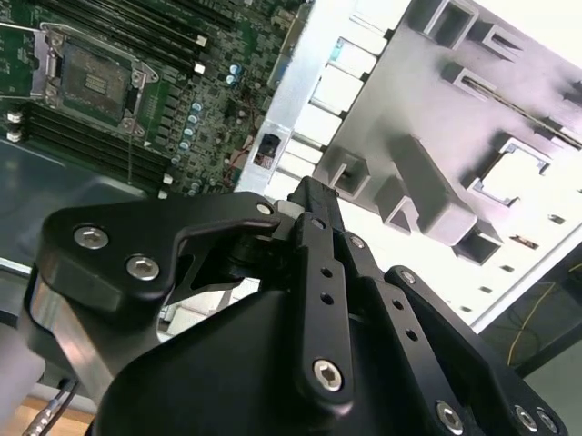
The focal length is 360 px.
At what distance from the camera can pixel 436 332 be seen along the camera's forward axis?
101 mm

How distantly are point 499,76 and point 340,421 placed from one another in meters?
0.354

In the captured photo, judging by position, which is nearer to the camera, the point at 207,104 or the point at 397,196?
the point at 207,104

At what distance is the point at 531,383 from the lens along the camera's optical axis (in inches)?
71.57

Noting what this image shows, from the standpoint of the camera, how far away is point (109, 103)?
332mm

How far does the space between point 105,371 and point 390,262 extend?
0.413 metres

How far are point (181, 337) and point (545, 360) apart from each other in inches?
87.52

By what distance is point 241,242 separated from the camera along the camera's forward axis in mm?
106

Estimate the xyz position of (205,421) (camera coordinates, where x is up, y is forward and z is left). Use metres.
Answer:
(-0.031, 0.053, 0.013)

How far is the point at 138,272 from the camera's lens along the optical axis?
0.069 m

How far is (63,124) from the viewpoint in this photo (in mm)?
345

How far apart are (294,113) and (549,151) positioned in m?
0.308

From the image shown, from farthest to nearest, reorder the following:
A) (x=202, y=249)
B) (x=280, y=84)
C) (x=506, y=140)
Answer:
(x=506, y=140)
(x=280, y=84)
(x=202, y=249)

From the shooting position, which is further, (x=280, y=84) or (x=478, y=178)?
(x=478, y=178)

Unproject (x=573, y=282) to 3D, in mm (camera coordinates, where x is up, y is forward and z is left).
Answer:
(-273, 1454, -1159)

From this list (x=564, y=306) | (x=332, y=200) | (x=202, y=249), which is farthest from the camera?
(x=564, y=306)

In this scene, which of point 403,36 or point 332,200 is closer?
point 332,200

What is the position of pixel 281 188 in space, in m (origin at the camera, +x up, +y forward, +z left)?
(0.030, 0.396, 0.009)

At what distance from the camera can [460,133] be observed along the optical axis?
0.349 metres

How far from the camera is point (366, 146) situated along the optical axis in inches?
14.21

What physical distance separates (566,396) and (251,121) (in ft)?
6.808

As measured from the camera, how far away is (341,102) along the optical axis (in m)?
0.343

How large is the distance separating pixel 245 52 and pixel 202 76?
0.141 feet
